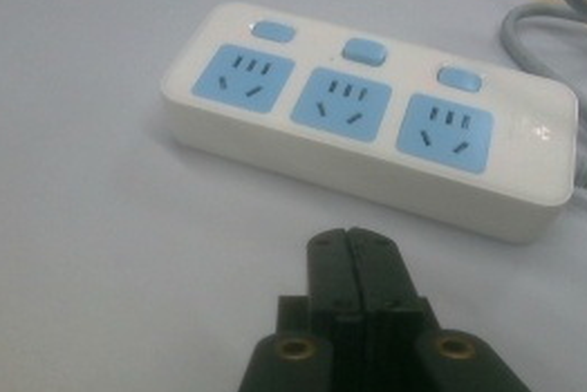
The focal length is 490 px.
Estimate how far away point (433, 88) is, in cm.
20.4
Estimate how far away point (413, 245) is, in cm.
19.8
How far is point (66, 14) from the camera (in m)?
0.264
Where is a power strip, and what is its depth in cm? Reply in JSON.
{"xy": [431, 131], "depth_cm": 19.1}
